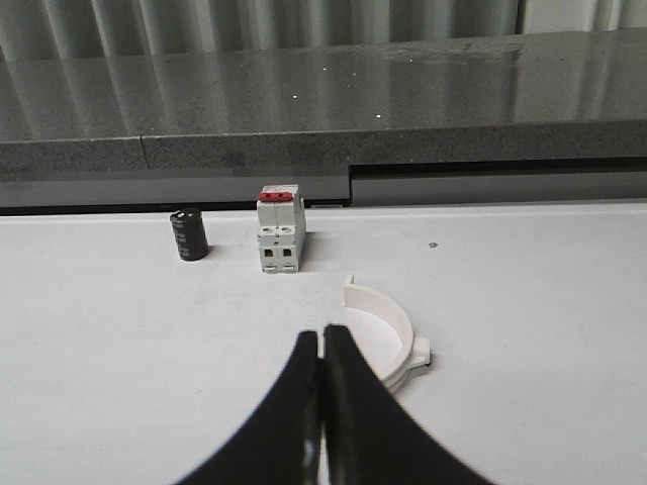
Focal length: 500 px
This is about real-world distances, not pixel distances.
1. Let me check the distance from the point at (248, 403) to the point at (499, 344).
Approx. 18.6 centimetres.
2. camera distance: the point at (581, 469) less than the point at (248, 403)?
Yes.
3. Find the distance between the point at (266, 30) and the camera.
Approx. 103.5 centimetres.
